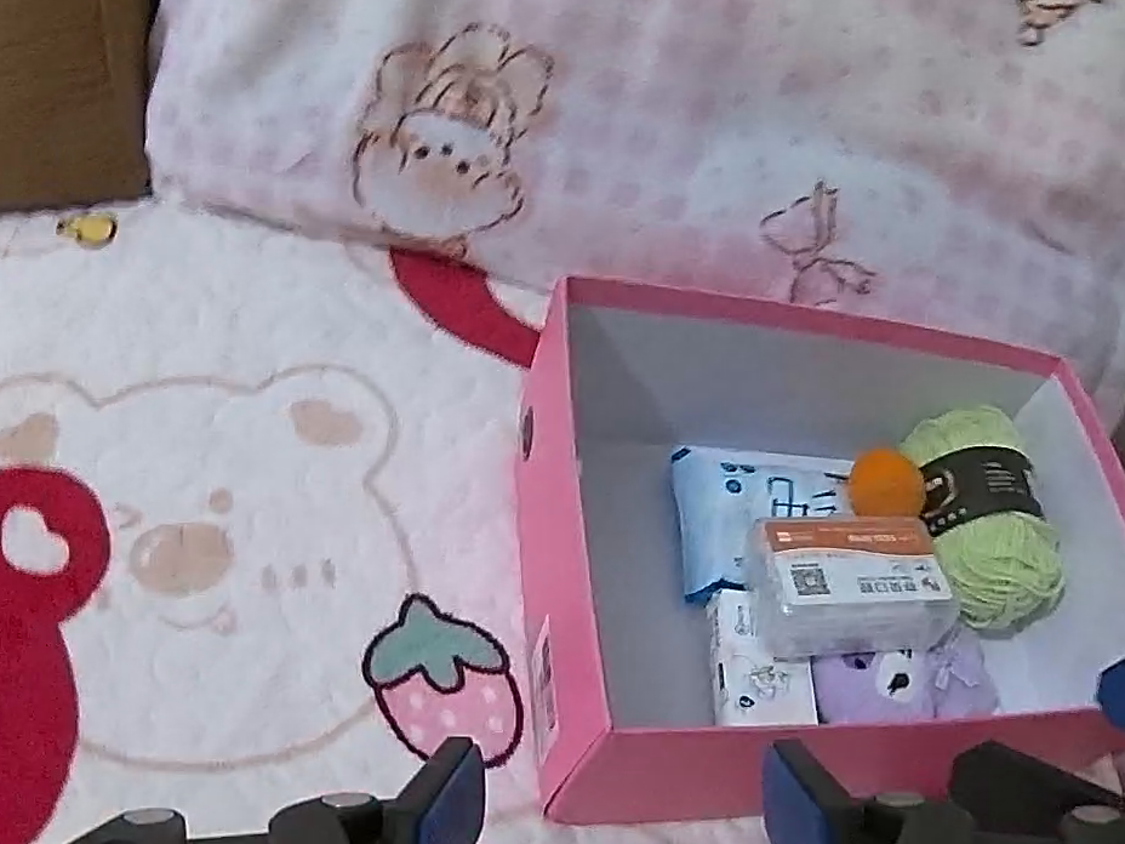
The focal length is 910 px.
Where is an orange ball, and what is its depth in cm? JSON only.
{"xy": [890, 483], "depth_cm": 43.3}
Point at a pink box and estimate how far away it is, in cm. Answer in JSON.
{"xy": [567, 572], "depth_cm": 31.3}
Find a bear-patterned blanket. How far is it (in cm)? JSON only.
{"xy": [0, 585], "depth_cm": 33.5}
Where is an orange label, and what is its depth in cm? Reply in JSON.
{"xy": [847, 585], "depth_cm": 37.8}
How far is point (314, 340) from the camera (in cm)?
45.1
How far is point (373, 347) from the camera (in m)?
0.46
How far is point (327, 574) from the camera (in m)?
0.39
